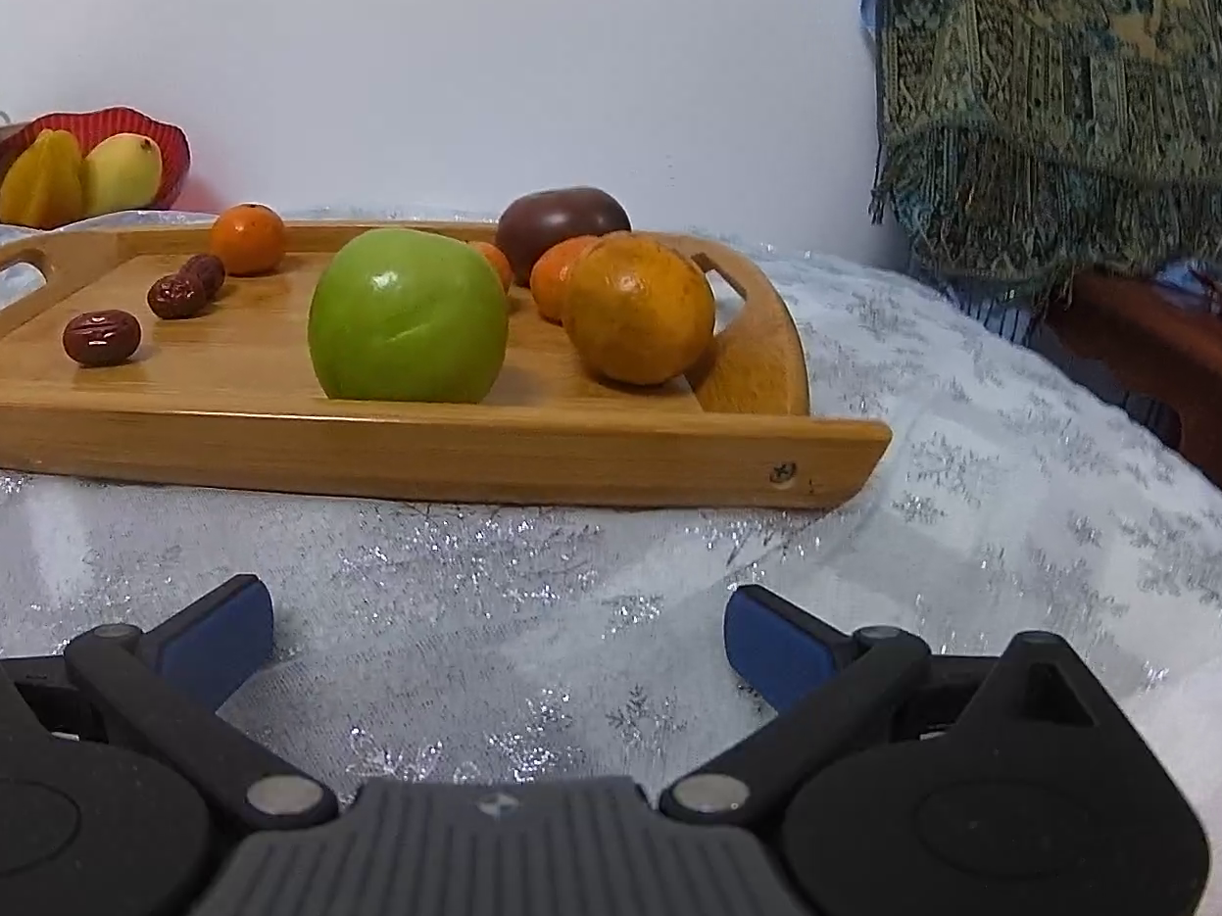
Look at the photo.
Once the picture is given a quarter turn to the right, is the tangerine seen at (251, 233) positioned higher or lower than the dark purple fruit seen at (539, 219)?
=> higher
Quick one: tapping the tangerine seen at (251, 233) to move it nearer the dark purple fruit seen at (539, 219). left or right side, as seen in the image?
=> left
